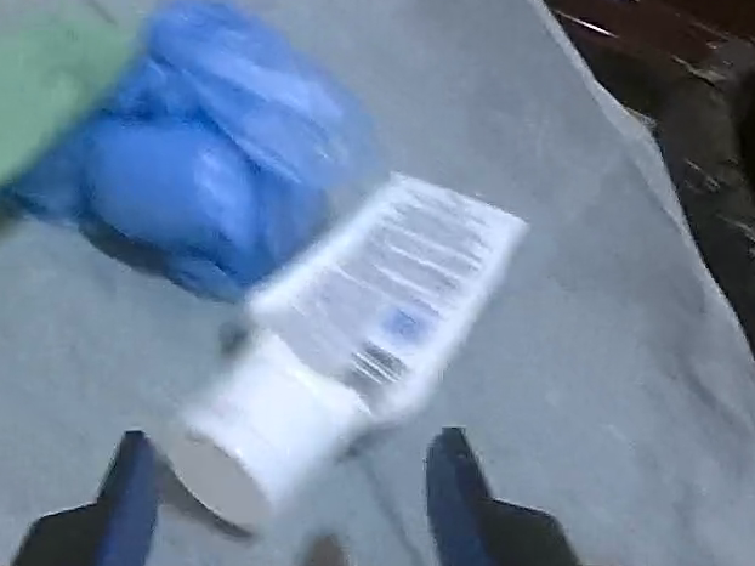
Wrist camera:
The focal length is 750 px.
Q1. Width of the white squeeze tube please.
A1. Close to 4.9 cm.

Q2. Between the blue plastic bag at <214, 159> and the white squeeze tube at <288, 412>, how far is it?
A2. About 7.2 cm, straight-line.

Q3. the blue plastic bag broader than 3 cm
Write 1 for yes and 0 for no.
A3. 1

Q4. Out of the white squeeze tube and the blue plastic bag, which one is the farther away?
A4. The blue plastic bag is farther.

